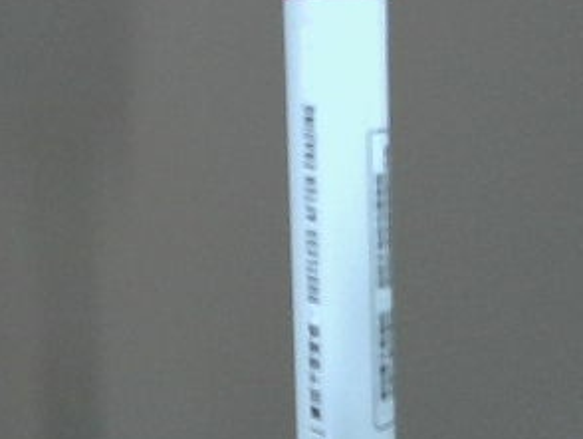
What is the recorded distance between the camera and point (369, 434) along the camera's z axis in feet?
0.40

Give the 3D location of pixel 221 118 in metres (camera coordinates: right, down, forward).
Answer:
(-0.021, -0.030, 0.272)

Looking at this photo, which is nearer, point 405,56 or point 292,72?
point 292,72

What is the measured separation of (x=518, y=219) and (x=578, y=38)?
0.06m

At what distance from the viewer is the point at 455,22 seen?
27.1cm

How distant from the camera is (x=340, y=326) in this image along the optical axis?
0.388 feet

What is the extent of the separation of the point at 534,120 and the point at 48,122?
0.475 ft

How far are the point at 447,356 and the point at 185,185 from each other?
0.309ft

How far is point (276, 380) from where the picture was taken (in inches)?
11.09

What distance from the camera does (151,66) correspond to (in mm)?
271

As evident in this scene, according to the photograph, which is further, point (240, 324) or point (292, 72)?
point (240, 324)

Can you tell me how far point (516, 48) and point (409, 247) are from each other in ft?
0.22

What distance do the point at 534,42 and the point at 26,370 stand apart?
18.1cm

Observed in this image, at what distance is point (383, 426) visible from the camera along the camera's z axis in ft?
0.40

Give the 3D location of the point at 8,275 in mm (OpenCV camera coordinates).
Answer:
(-85, 17, 277)

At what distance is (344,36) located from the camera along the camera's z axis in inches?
4.50

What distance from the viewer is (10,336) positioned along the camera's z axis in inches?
10.97

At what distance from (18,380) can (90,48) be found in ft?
0.33

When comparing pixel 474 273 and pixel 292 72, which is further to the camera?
pixel 474 273

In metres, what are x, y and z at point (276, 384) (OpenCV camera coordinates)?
(-0.005, 0.049, 0.282)

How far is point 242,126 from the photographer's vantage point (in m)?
0.27
